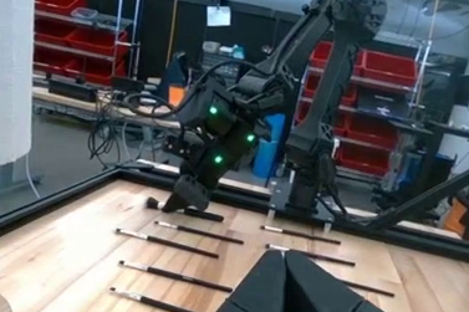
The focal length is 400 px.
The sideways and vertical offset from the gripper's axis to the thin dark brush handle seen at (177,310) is 3.3 inches left and 7.6 inches down.
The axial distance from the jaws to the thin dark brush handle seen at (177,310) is 10.1 inches.
